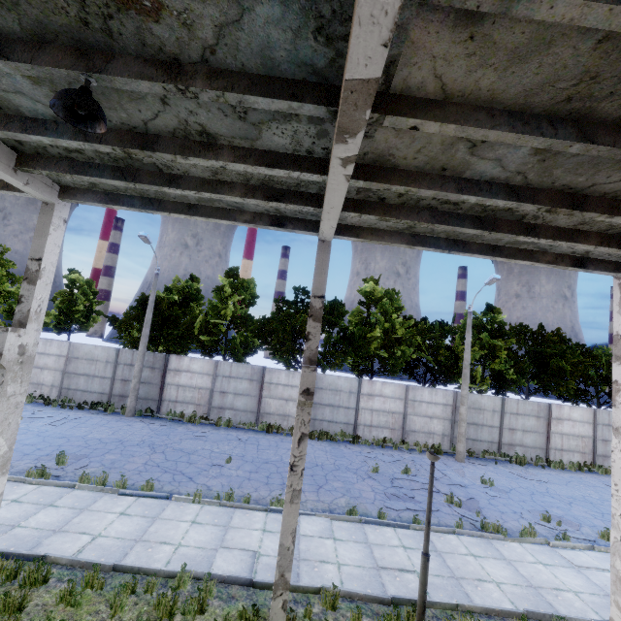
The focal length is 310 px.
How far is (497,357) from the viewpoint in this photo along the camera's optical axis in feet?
74.1

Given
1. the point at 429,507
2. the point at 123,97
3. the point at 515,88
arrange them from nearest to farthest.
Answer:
the point at 515,88
the point at 123,97
the point at 429,507

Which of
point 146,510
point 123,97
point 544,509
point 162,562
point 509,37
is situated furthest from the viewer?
point 544,509

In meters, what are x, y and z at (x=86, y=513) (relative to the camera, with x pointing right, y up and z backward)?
(-6.11, -5.55, -8.48)

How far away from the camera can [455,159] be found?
14.8ft

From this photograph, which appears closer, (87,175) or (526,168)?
(526,168)

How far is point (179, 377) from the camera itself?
63.1 feet

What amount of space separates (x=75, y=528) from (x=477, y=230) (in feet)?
38.2

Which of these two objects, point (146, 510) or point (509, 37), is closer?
point (509, 37)

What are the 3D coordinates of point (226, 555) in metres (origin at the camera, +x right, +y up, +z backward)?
(-2.02, -5.91, -7.49)

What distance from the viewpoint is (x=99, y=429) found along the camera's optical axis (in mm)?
15227

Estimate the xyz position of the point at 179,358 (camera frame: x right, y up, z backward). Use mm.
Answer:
(-8204, -2997, -19375)

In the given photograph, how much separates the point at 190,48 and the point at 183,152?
1590mm

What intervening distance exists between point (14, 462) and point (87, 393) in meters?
8.74

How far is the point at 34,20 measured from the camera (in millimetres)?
3303

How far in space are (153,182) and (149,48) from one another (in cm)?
260

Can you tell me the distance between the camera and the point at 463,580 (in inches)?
305

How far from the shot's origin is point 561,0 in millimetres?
2355

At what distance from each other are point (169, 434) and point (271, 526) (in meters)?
9.12

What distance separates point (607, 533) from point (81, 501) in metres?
17.3

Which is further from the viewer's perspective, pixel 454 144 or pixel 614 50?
pixel 454 144

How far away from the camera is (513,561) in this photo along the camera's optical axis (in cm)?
883

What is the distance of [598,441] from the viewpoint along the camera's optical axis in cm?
1961
